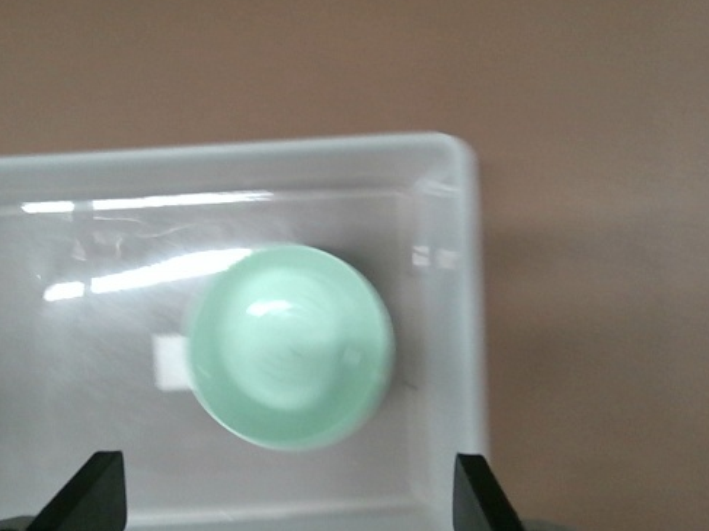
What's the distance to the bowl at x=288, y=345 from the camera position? 36.9 cm
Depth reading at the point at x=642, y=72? 38.7 cm
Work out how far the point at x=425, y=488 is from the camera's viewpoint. 37.5 cm
